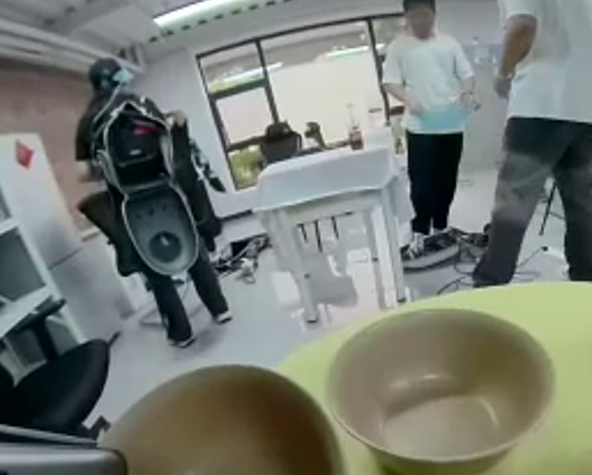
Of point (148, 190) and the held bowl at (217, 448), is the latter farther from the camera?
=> No
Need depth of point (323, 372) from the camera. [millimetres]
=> 247 mm
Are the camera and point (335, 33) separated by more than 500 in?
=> No
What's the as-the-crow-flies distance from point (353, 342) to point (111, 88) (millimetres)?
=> 2037 mm
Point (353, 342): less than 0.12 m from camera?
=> No
